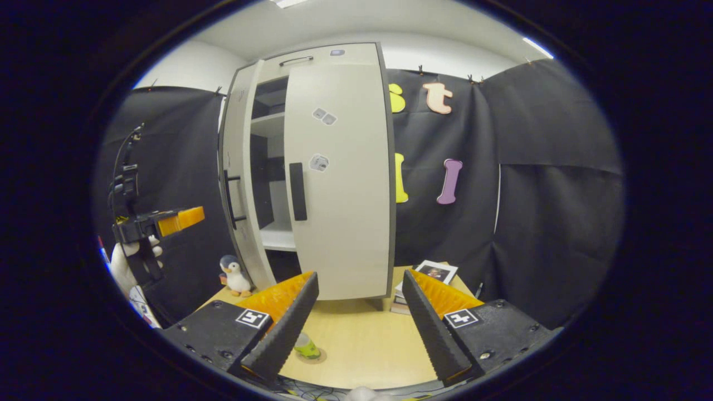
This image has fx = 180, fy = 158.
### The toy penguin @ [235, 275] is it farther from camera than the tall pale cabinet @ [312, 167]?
yes

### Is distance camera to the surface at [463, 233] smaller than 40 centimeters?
no

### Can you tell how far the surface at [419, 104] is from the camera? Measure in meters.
0.846 meters

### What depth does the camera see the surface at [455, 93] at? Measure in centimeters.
78.0 centimeters

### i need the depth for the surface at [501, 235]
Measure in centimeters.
84.9 centimeters

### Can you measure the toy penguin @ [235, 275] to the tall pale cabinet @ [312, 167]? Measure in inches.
25.4 inches

